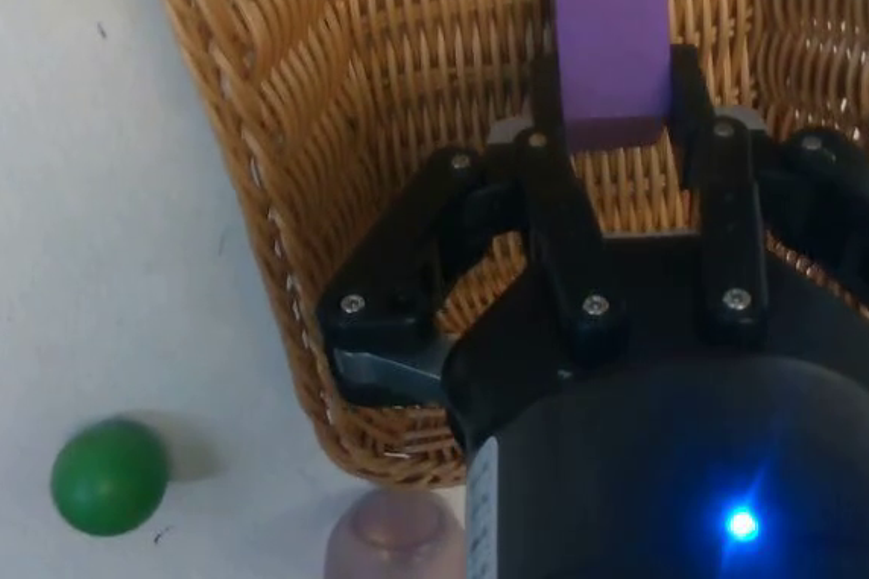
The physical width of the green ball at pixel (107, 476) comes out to four centimetres.
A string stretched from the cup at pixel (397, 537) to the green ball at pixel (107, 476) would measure thirteen centimetres.
